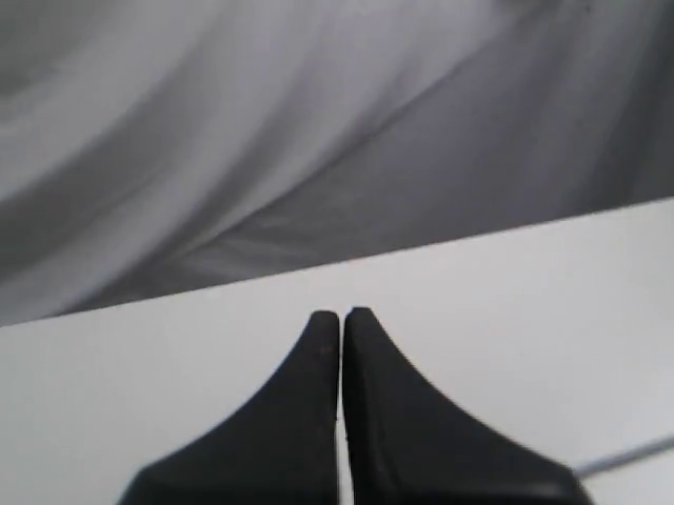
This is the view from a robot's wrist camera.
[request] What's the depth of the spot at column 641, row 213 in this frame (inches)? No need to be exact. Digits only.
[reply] 27
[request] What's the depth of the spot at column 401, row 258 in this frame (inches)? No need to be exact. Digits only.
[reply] 27
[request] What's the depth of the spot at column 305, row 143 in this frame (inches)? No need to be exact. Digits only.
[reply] 43
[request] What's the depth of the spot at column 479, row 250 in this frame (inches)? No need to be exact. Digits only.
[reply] 26
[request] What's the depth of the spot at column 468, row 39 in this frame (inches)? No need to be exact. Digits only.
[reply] 41
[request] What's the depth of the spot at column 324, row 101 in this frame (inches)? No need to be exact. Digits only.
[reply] 41
